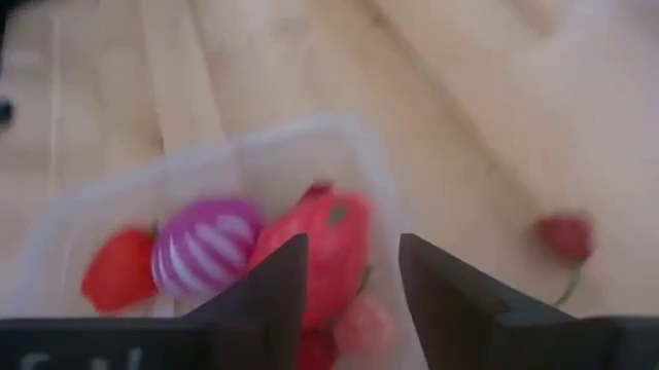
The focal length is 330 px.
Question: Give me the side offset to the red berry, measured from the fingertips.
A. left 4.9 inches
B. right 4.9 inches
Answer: A

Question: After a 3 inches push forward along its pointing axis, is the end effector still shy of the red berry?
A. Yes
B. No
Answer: B

